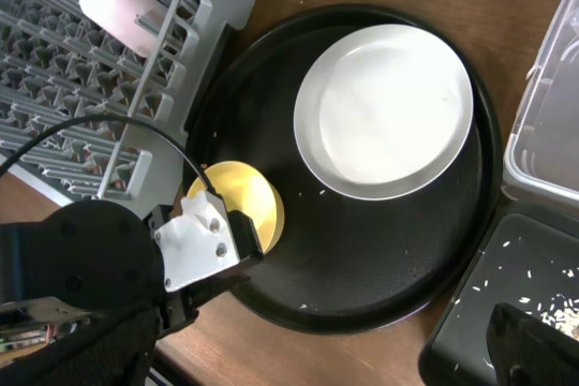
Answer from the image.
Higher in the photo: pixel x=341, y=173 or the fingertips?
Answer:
Pixel x=341, y=173 is higher in the photo.
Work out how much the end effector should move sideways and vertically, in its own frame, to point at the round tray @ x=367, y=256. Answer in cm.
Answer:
Go 4.9 centimeters right and 14.6 centimeters down.
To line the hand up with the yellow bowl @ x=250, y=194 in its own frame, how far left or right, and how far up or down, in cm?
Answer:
Shift 7.7 centimeters left and 8.9 centimeters down.
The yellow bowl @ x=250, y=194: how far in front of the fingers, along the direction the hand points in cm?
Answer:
About 27.2 centimeters, forward only.
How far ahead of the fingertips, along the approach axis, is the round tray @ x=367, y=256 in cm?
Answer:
I'd say 23.8 centimeters.
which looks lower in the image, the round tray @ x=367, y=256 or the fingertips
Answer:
In the image, the fingertips appear lower than the round tray @ x=367, y=256.
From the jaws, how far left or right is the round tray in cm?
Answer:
4.9 centimeters right.
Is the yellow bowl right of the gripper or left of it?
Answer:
Left, that's it.
